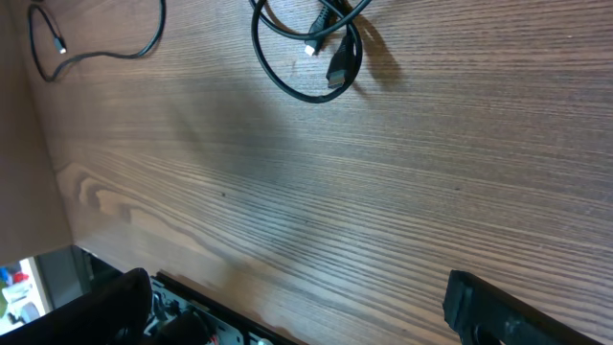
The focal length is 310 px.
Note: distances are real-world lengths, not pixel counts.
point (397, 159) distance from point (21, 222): 33.8 inches.
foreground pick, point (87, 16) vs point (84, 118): Point (87, 16).
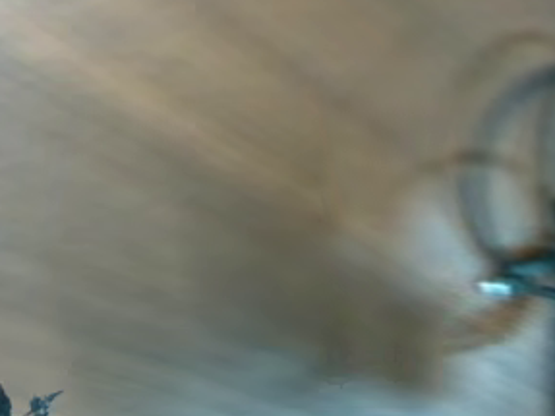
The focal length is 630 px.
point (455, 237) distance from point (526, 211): 1.9 inches.
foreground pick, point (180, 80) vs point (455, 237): Point (180, 80).
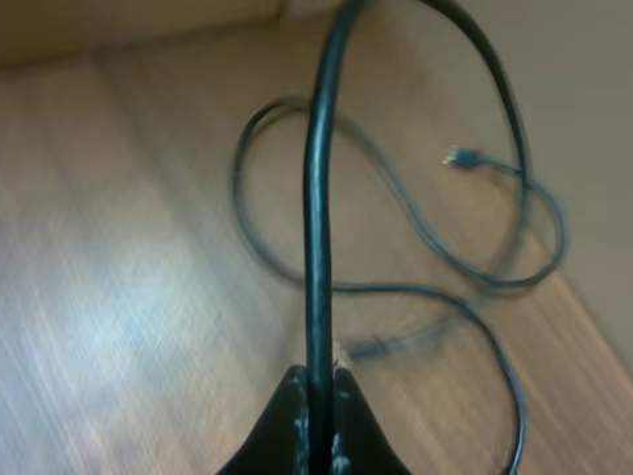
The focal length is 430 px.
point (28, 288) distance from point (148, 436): 4.5 inches.
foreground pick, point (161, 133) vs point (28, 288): Point (28, 288).
